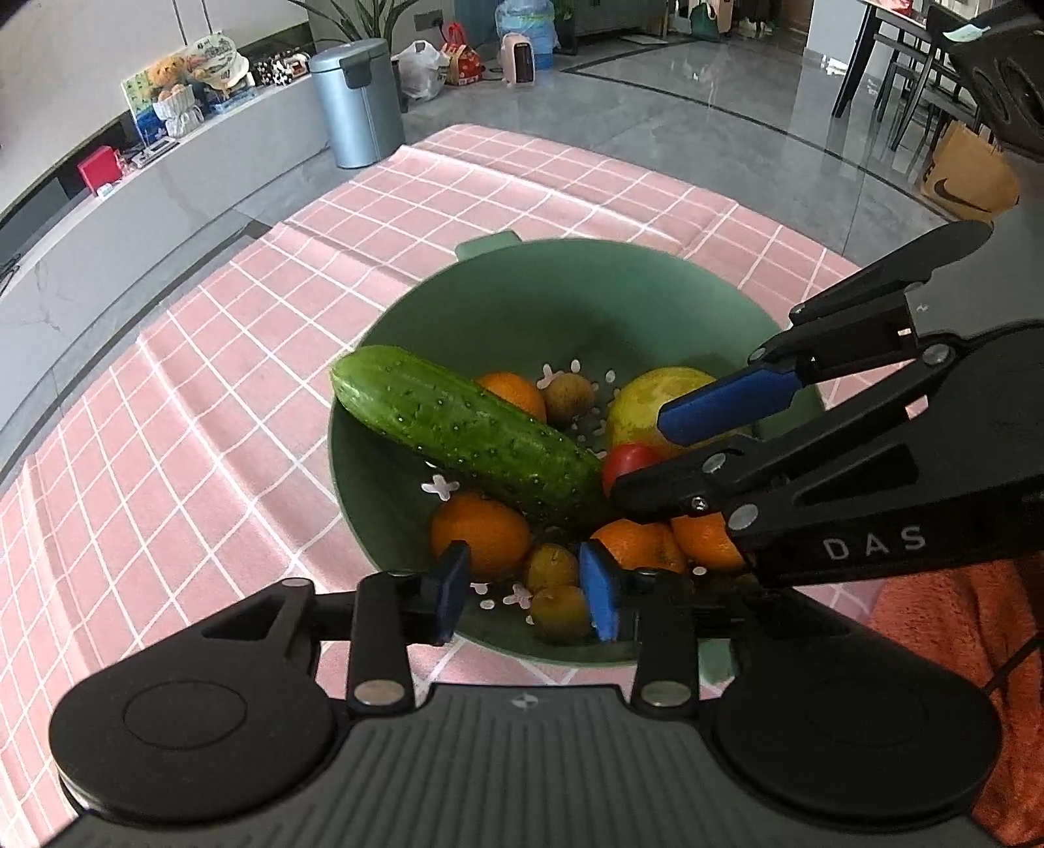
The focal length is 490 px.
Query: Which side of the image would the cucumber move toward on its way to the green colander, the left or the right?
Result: right
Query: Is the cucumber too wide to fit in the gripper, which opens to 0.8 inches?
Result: yes
